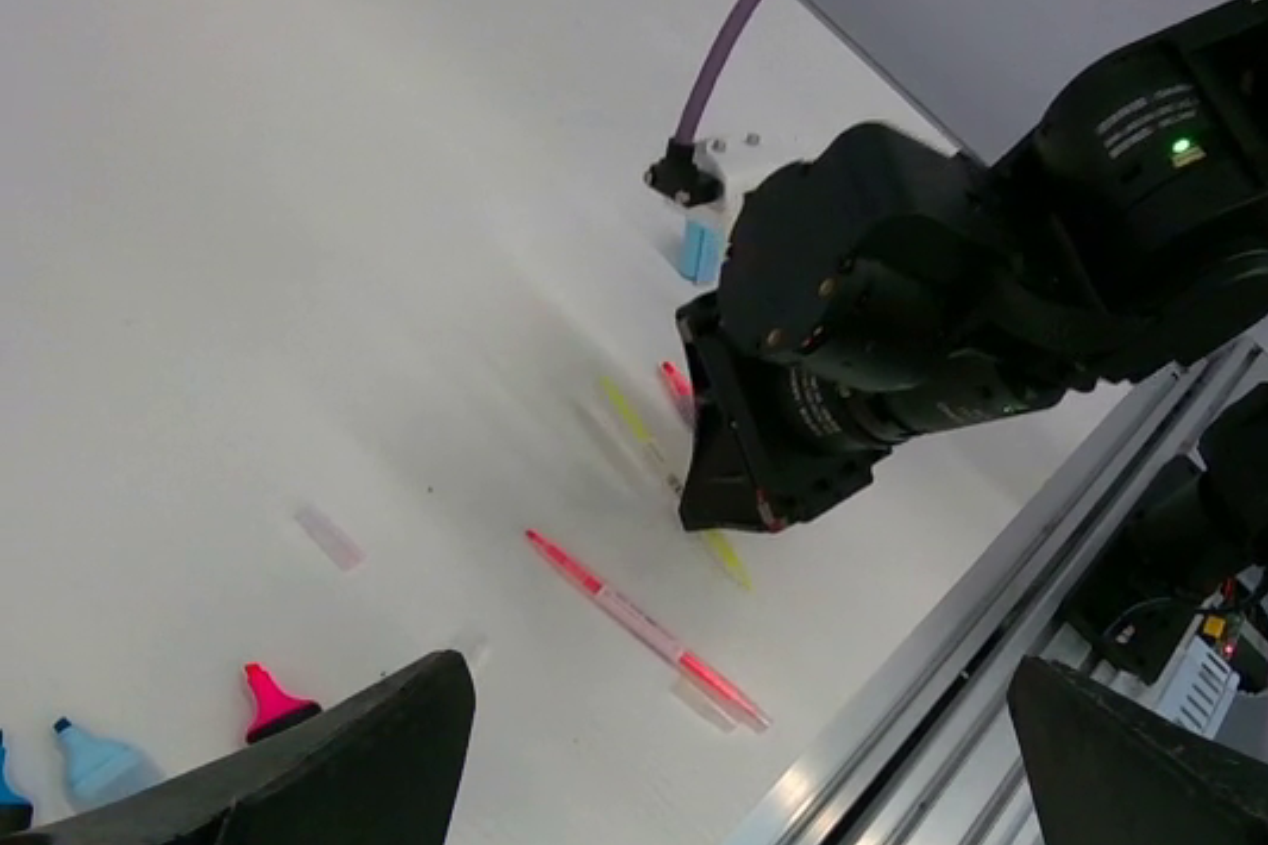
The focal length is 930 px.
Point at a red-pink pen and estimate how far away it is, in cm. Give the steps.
Location: (557, 558)
Endpoints: (526, 534), (766, 726)
Apparent size = √((766 − 526)² + (726 − 534)²) = 307 px
Physical size ≈ 14.4 cm
Depth = focal length × physical size ÷ apparent size = 930 × 14.4 ÷ 307 = 43.6 cm
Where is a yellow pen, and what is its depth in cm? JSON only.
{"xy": [733, 560], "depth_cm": 47.5}
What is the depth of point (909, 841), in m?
0.44
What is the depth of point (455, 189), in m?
0.52
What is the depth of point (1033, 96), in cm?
79.7
